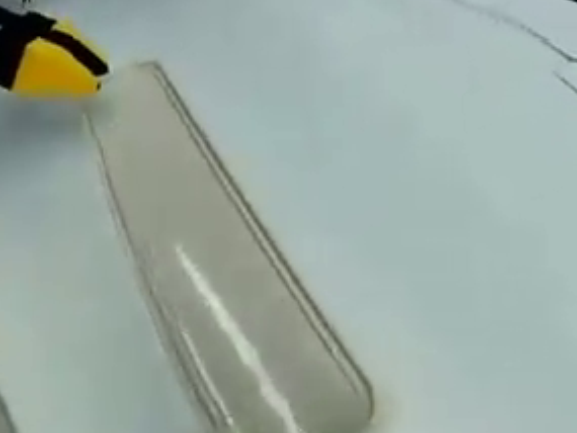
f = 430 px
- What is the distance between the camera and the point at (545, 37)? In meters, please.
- I'd estimate 0.266 meters.
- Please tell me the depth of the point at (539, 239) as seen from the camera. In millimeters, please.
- It's roughly 163 millimeters from the lens.
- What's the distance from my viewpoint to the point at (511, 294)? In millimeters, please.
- Its depth is about 150 millimeters.
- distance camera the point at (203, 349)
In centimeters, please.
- Around 14.7 centimeters.
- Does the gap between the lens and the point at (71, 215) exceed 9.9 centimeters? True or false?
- true
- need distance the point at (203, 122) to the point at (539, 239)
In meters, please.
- About 0.172 meters apart.
